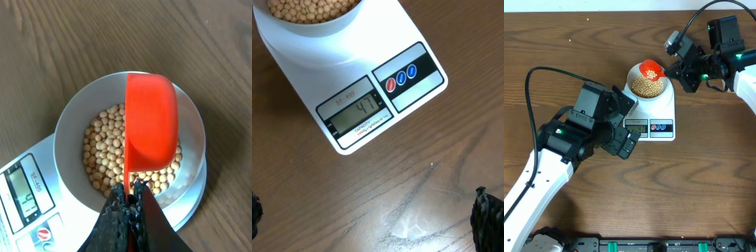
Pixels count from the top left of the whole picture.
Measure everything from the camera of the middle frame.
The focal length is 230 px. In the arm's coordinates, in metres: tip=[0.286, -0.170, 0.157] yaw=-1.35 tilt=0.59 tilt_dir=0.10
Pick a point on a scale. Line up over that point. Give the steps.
Scale: at (414, 77)
Going straight down, the gripper lands at: (355, 174)
Gap right in the image ~ 0.064 m
Gap up in the image ~ 0.109 m
Image right, in the arm's axes = (cos(yaw), sin(yaw)) = (cos(-1.35), sin(-1.35)) = (0.219, -0.976)
Image up, in the arm's axes = (-sin(yaw), cos(yaw)) = (0.976, 0.219)
Move = gap right * image right + gap up * image up = 0.064 * (0.219, -0.976) + 0.109 * (0.976, 0.219) = (0.120, -0.039) m
Target = tip + move = (0.286, -0.170) + (0.120, -0.039) = (0.406, -0.209) m
Distance to move = sqrt(0.120**2 + (-0.039)**2) = 0.126 m
Lined up before the move (within 0.02 m)? 0.126 >= 0.02, so no
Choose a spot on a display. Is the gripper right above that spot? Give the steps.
Display: at (356, 115)
Going straight down, the gripper lands at: (355, 174)
Gap right in the image ~ -0.001 m
Gap up in the image ~ 0.065 m
Image right, in the arm's axes = (cos(yaw), sin(yaw)) = (cos(-1.35), sin(-1.35)) = (0.219, -0.976)
Image up, in the arm's axes = (-sin(yaw), cos(yaw)) = (0.976, 0.219)
Move = gap right * image right + gap up * image up = -0.001 * (0.219, -0.976) + 0.065 * (0.976, 0.219) = (0.063, 0.015) m
Target = tip + move = (0.286, -0.170) + (0.063, 0.015) = (0.349, -0.155) m
Distance to move = sqrt(0.063**2 + 0.015**2) = 0.065 m
Lined up (within 0.02 m)? 0.065 >= 0.02, so no
